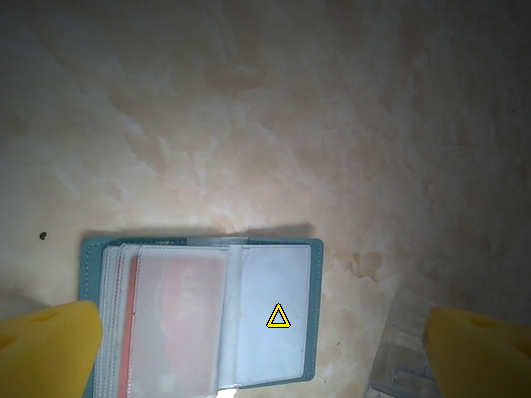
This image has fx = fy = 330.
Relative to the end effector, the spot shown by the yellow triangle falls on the right.
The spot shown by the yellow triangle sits 0.227m from the camera.
